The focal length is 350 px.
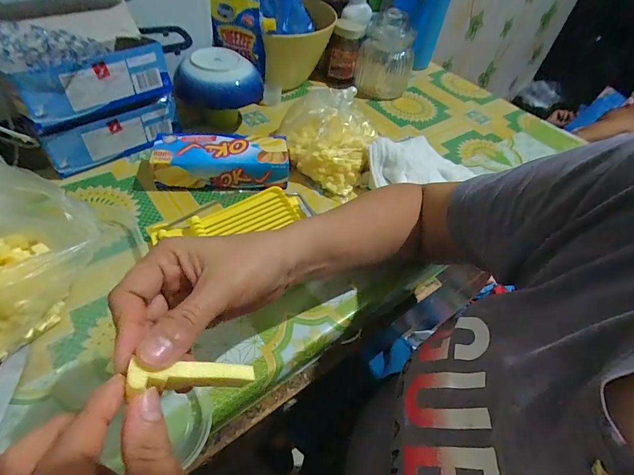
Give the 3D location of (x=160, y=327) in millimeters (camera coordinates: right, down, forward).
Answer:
(-81, 47, 180)

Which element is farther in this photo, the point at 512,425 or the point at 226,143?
the point at 226,143

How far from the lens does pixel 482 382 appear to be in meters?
0.229

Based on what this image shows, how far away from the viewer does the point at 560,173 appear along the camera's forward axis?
0.796ft

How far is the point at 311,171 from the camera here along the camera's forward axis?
497 millimetres

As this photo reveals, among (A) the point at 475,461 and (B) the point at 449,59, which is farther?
(B) the point at 449,59

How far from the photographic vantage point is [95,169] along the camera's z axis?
0.481 metres

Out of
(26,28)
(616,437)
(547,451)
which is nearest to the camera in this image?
(616,437)

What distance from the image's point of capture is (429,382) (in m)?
0.259

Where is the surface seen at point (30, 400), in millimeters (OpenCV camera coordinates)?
(-239, 136, 290)

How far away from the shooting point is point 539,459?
178 millimetres

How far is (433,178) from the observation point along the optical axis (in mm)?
518

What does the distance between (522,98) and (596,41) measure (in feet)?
1.719

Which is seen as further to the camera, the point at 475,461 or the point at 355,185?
the point at 355,185

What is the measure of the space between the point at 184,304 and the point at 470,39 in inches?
70.39

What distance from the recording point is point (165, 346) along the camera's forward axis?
17.7 cm

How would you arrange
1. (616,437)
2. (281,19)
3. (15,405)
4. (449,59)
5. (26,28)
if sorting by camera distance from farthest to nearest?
(449,59) > (281,19) > (26,28) > (15,405) > (616,437)

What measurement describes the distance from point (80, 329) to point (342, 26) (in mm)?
646

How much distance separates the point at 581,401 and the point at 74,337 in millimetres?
395

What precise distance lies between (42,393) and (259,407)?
190 millimetres

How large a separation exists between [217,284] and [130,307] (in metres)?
0.047

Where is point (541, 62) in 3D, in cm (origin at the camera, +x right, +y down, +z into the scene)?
(136.0, -106.3, 210.3)

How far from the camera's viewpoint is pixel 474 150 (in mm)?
612
